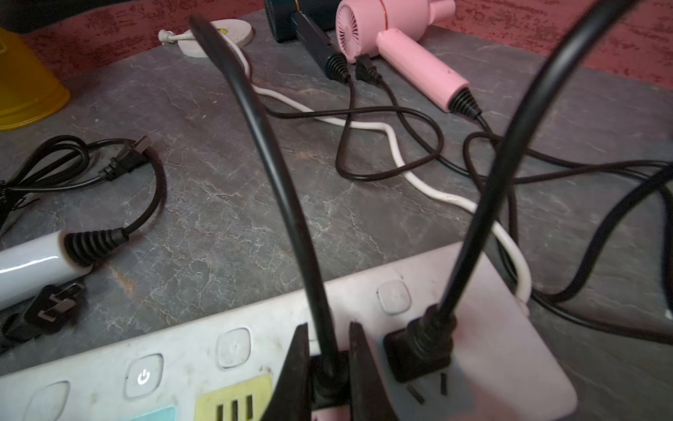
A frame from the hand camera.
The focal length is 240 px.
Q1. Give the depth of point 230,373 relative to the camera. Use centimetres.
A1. ~10.8 cm

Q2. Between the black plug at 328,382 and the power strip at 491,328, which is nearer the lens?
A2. the black plug

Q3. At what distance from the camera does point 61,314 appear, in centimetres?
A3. ~14.9 cm

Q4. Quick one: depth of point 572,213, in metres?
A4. ~0.182 m

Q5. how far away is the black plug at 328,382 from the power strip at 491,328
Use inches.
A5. ~3.6 in

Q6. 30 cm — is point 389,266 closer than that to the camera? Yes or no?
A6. yes

